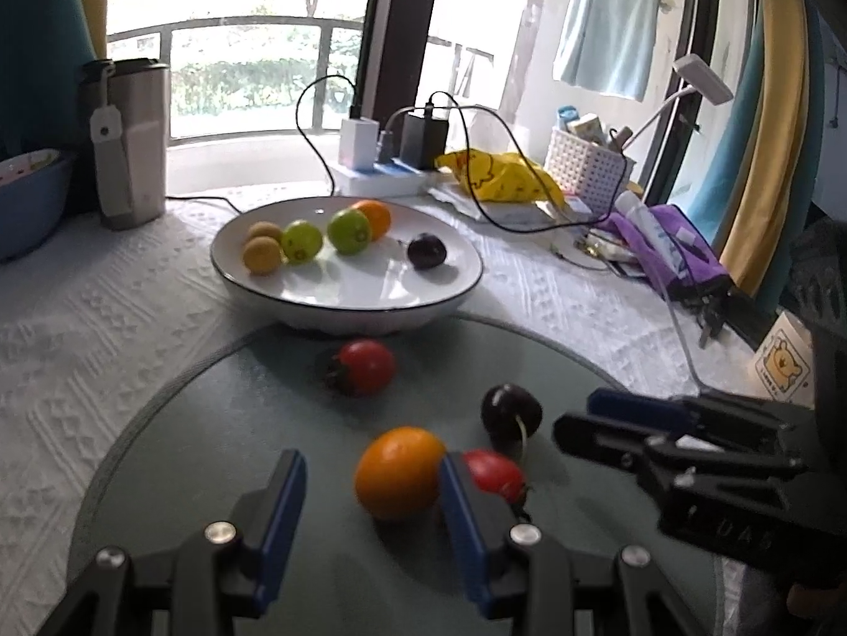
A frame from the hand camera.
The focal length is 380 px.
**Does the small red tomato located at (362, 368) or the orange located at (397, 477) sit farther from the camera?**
small red tomato

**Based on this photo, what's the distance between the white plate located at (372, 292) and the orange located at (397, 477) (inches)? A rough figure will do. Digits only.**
6

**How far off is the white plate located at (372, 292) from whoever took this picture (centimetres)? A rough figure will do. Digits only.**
24

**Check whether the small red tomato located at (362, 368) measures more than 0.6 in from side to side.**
yes

